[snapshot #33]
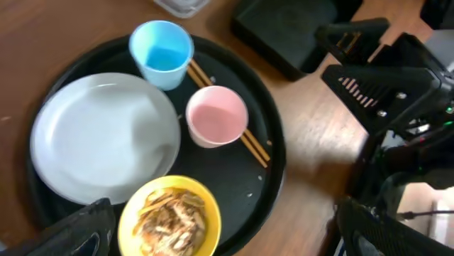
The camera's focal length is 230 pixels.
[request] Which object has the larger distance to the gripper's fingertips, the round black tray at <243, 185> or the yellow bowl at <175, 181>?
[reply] The round black tray.
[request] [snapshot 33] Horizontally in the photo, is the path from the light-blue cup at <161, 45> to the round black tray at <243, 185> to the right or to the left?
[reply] Right.
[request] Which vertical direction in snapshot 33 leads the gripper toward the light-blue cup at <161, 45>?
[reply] Up.
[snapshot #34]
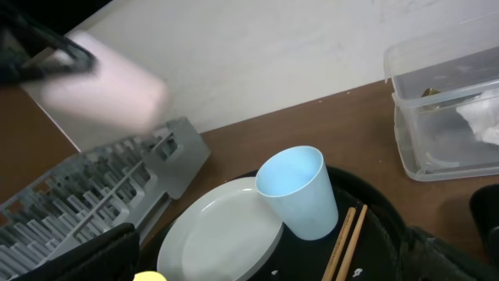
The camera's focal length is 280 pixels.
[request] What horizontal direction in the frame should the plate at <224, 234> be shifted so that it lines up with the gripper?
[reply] Right.
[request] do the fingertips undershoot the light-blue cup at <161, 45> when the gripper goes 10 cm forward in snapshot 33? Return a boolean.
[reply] True
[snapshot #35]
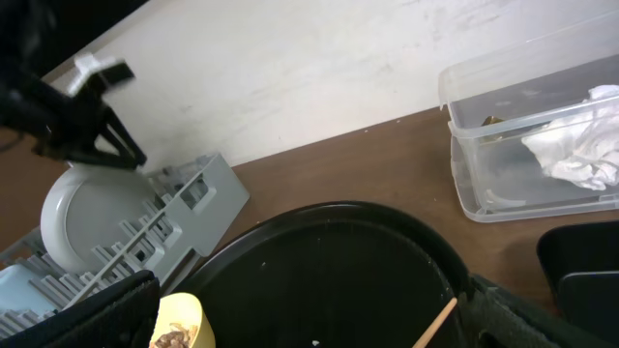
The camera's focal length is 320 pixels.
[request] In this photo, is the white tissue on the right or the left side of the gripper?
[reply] Right.
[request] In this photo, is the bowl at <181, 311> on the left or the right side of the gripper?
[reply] Left.
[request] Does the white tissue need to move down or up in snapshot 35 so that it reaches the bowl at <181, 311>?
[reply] Down.
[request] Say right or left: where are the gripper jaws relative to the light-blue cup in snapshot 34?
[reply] Left.
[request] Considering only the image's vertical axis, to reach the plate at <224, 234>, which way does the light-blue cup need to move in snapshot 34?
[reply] Down.
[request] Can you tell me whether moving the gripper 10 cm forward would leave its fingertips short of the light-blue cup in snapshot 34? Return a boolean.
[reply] True
